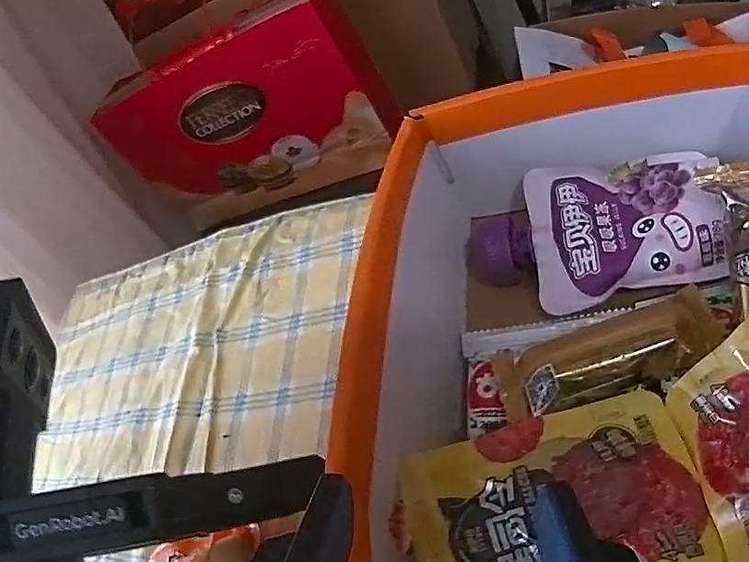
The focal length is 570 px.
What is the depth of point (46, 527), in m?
0.119
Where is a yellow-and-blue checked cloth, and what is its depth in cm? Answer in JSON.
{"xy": [197, 357], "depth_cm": 32.8}
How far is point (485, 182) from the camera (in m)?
0.276
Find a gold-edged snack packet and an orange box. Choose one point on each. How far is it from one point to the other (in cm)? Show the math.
Gold-edged snack packet: pixel (642, 349), depth ≈ 19.7 cm
Orange box: pixel (463, 154), depth ≈ 26.3 cm
Gap across the image ≈ 11.2 cm
Depth gap = 26.3 - 19.7 = 6.6 cm
Straight-line distance = √(gap across the image² + depth gap²) = √(11.2² + 6.6²) = 13.0 cm
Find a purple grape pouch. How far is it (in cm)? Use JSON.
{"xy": [637, 224], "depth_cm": 23.5}
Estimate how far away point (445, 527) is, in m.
0.175
